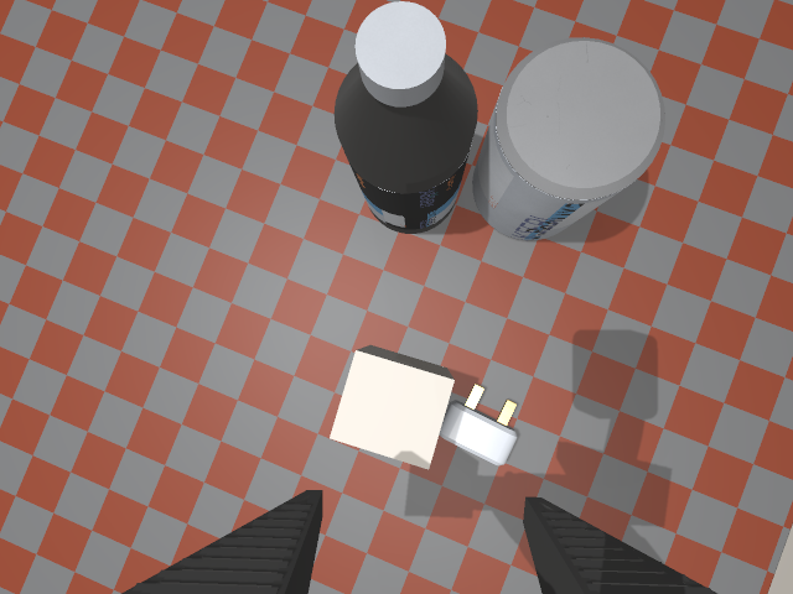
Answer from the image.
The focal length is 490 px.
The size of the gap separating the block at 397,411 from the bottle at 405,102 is 3.0 inches.
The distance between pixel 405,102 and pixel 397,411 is 5.8 inches.
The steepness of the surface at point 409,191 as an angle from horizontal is 90 degrees.
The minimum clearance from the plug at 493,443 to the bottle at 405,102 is 4.1 inches.
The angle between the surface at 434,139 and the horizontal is 61 degrees.
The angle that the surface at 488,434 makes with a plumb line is 90 degrees.
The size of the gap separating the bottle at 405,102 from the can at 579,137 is 0.4 inches.
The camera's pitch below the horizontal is 85 degrees.
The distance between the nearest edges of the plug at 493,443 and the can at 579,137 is 3.8 inches.
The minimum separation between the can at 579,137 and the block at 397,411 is 3.7 inches.
